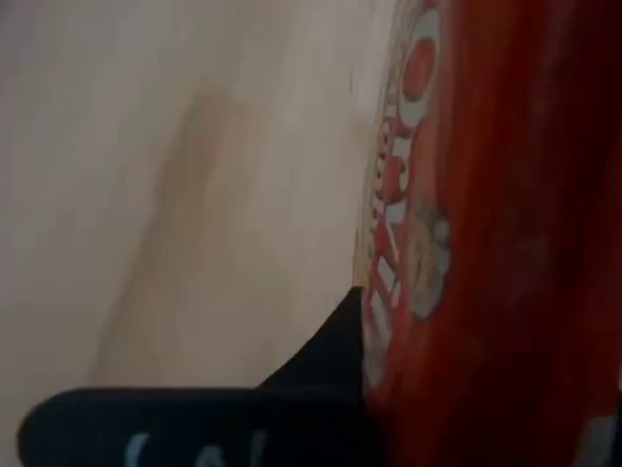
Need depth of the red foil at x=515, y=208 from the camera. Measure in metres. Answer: 0.045 metres
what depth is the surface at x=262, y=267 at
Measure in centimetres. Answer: 21.9 centimetres
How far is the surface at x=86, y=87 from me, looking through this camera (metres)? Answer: 0.239 metres
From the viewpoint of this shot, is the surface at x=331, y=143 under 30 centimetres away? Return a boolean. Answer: true
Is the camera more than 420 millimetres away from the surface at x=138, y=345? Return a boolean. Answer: false
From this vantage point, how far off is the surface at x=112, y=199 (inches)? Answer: 8.6 inches
